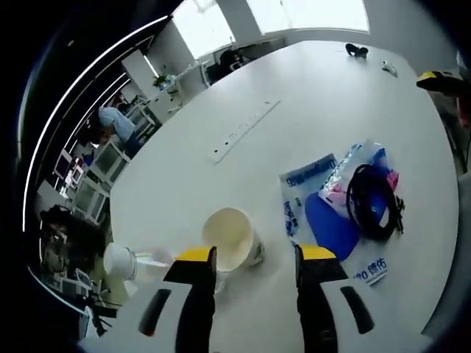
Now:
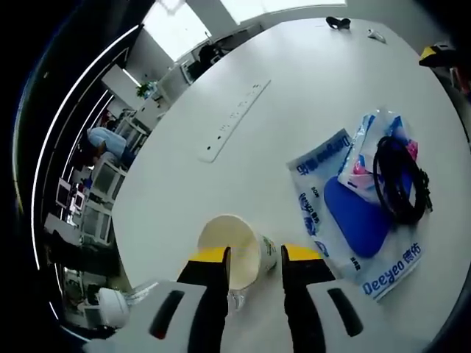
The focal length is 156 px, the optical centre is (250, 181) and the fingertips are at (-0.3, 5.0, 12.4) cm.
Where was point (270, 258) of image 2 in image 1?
[257, 253]
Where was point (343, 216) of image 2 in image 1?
[317, 225]
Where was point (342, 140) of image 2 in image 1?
[329, 162]
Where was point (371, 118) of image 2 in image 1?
[358, 147]
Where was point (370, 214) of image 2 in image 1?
[341, 227]
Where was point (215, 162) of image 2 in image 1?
[218, 165]
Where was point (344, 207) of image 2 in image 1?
[319, 217]
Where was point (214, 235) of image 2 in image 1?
[217, 226]
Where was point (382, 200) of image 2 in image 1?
[352, 216]
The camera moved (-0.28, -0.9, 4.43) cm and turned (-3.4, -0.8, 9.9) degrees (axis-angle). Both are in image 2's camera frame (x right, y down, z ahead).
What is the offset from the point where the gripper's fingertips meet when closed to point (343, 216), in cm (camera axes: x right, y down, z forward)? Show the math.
Match in image 1: (317, 225)
Lens distortion: too large to triangulate
Depth by eye ≈ 15.7 cm
Right of the camera ≈ 10.9 cm
Down from the camera ≈ 4.2 cm
Offset = (right, down, depth) - fingertips = (10.9, 4.2, 15.7) - (-0.3, 5.0, 12.4) = (11.2, -0.8, 3.3) cm
Would the fingertips close on that exact spot? no
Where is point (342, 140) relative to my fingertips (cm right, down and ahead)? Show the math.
Match in image 1: (329, 162)
Lens distortion: too large to triangulate
Depth by eye ≈ 18.6 cm
Right of the camera ≈ 12.9 cm
Down from the camera ≈ -5.8 cm
Offset = (right, down, depth) - fingertips = (12.9, -5.8, 18.6) - (-0.3, 5.0, 12.4) = (13.2, -10.8, 6.2) cm
Would the fingertips close on that exact spot? no
